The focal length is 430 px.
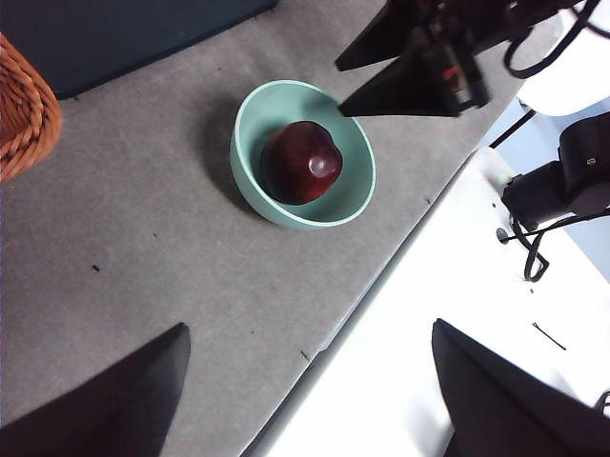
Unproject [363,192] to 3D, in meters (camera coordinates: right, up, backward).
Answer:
(0.041, 0.029, -0.347)

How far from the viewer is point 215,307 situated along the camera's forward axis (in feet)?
1.019

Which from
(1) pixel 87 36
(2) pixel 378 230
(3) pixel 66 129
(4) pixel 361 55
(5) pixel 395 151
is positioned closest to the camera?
(3) pixel 66 129

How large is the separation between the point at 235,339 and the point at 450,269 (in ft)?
0.792

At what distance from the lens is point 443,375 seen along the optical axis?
0.365 ft

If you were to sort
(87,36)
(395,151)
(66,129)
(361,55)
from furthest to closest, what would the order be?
1. (395,151)
2. (361,55)
3. (87,36)
4. (66,129)

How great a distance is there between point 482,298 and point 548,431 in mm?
413

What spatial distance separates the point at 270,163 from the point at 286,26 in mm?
180

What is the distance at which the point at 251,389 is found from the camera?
305mm

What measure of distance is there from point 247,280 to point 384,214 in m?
0.161

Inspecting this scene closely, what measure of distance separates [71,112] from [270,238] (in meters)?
0.167

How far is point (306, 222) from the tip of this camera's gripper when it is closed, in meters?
0.186

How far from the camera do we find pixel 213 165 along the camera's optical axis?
0.345 metres

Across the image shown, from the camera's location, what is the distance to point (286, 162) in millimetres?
324

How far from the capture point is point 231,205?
0.342m

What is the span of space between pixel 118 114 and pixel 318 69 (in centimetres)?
20.6

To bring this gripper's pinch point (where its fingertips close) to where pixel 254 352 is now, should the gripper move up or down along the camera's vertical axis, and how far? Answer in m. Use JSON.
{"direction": "down", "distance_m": 0.060}

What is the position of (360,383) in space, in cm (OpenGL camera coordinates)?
(3.9, -12.5, -35.1)

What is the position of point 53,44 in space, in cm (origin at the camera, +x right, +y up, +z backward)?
(-18.1, 13.0, -30.3)

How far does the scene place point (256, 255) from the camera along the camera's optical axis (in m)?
0.340

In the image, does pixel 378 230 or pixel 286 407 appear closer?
pixel 286 407

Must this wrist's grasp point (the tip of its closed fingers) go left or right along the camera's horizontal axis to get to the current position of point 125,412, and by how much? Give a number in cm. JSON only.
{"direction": "left", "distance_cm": 3.9}

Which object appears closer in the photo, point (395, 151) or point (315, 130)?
point (315, 130)

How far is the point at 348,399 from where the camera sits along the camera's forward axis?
340 mm

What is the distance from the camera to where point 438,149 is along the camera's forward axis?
49.5cm

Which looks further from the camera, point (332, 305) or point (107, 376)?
point (332, 305)

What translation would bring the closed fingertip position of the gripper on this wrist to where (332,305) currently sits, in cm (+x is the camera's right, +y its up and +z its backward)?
(1.6, -3.4, -23.7)
